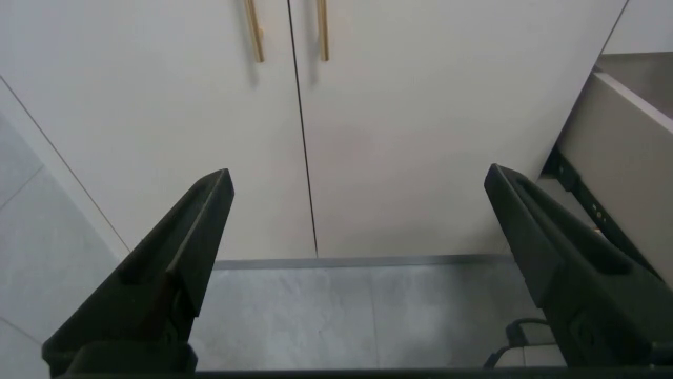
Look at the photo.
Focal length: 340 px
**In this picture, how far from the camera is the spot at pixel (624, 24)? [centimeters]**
45.7 cm

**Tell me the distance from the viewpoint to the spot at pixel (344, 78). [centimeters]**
50.4 cm

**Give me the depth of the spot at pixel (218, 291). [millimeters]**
924 mm

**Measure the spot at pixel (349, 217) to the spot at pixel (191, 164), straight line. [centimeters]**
32.7 cm

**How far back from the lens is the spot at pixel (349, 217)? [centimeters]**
73.3 cm

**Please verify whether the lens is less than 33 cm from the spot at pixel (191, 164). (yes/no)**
No

